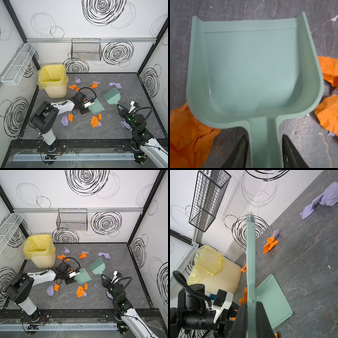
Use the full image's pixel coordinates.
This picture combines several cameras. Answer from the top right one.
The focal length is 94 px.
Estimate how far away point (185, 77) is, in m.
0.119
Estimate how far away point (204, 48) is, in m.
0.119
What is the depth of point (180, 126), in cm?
9.3
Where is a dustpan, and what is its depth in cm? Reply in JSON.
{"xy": [254, 65], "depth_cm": 12.2}
